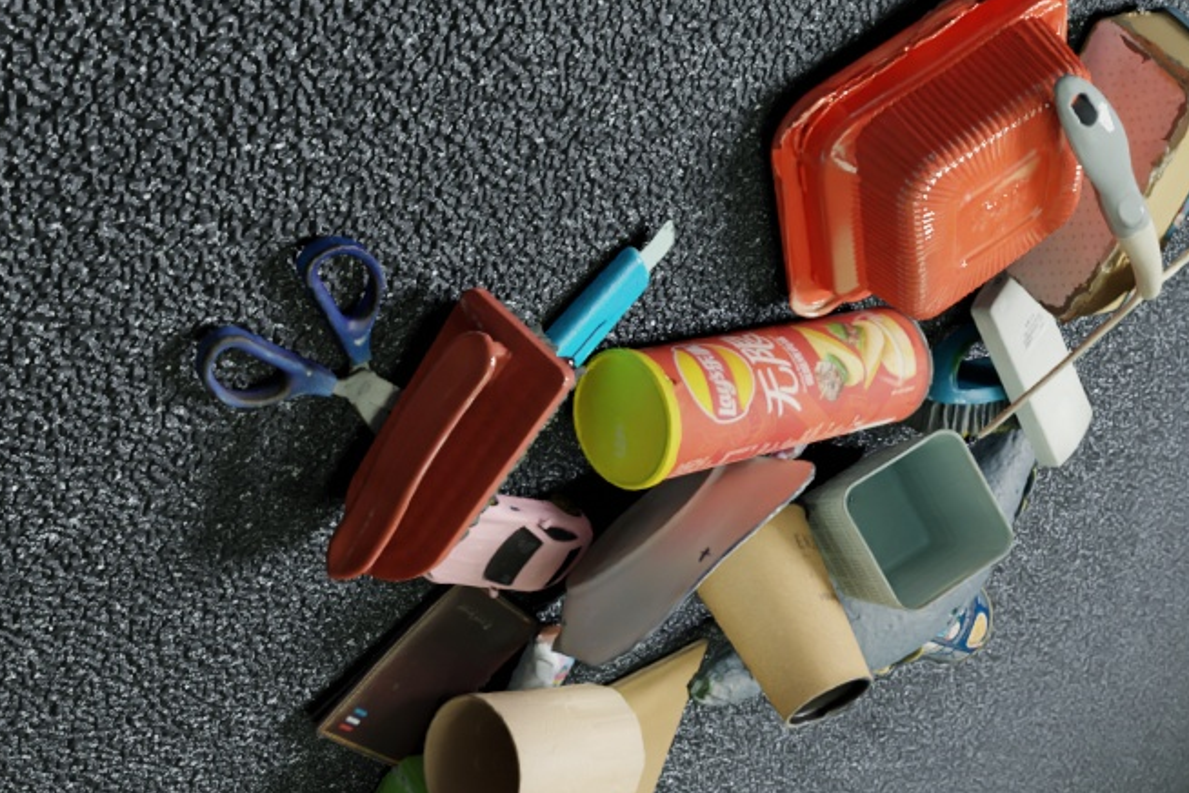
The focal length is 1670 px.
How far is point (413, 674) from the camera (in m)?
0.933
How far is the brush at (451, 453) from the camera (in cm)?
74.5
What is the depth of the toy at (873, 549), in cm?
117.5
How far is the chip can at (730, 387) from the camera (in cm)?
90.0
